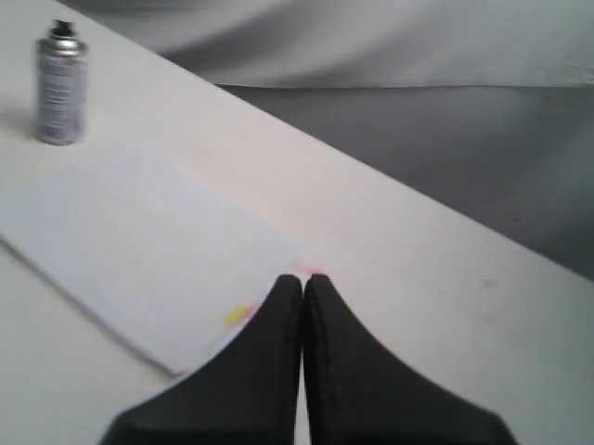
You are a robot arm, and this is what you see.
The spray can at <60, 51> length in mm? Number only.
158

